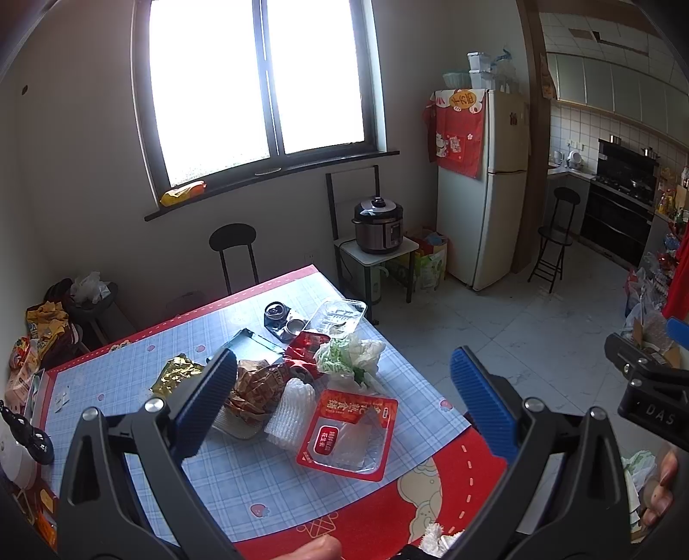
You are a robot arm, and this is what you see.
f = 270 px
Q1. How far off is the brown wrapper located at 180,368 from whoever took this picture? No need to be exact.
A1. 0.5 m

Q2. Does the pressure cooker fit in 0.11 m of space side to side? Reply YES or NO.
A2. NO

Q3. how far away is the pressure cooker from the camera in this shot
No need to be exact.
A3. 1.3 m

